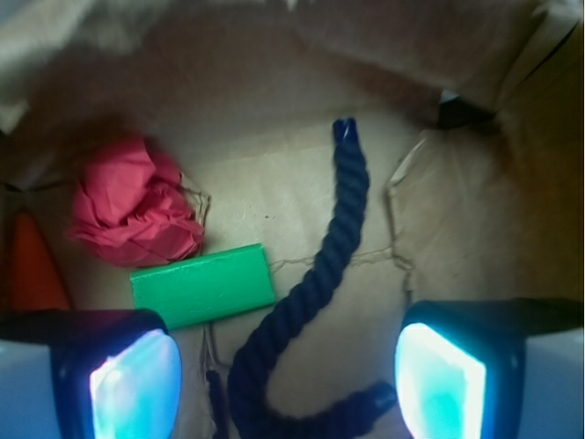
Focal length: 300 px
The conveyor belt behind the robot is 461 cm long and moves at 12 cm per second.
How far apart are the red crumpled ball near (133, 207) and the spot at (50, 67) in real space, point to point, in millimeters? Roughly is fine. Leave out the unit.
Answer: 56
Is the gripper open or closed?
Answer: The gripper is open.
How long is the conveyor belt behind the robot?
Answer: The conveyor belt behind the robot is 461 cm long.
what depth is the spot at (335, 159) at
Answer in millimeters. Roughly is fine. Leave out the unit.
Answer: 167
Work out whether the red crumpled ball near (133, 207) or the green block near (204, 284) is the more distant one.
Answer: green block
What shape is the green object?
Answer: The green object is a rectangular block.
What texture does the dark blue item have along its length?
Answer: Twisted, rope-like
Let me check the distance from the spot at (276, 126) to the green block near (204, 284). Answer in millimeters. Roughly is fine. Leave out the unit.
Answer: 93
